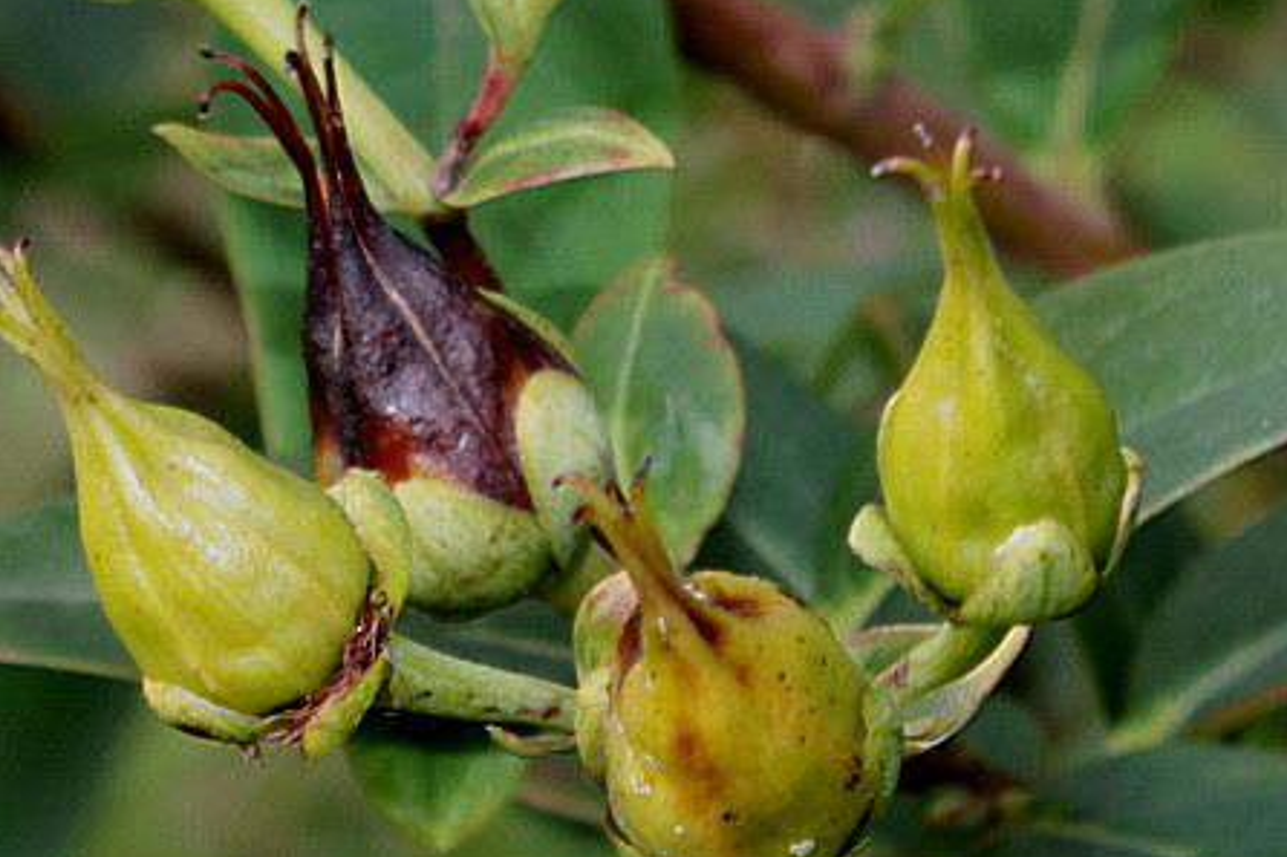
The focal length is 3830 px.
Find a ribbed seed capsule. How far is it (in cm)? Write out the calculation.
Location: (425, 376)
Edge pixels: (240, 59), (541, 584)
Size in pixels = √((541 - 240)² + (584 - 59)²) = 605 px
True size ≈ 2.0 cm
Distance from the camera = focal length × true size / size in pixels = 3830 × 2.0 / 605 = 12.7 cm
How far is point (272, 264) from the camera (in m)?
0.15
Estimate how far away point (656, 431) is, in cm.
13.8
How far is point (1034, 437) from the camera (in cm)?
11.9
